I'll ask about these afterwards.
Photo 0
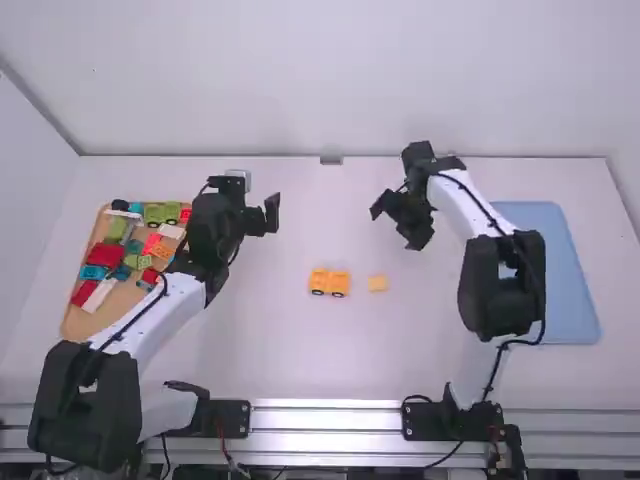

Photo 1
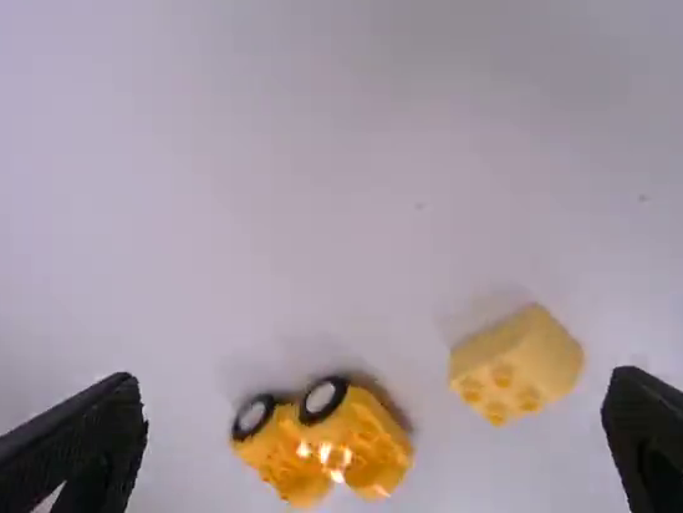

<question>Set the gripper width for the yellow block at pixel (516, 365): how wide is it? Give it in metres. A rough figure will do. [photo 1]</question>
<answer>Around 0.05 m</answer>
